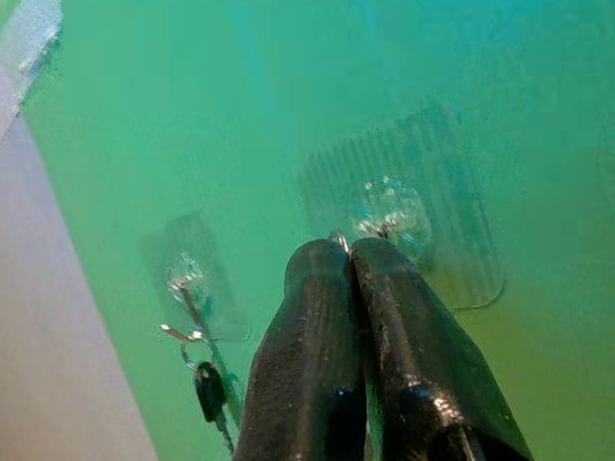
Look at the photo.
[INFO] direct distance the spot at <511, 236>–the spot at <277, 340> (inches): 2.8
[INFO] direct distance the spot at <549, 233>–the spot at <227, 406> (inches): 6.2
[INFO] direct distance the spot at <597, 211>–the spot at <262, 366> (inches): 3.2
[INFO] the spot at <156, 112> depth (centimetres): 18.3
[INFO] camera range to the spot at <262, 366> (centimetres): 6.6
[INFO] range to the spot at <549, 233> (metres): 0.105
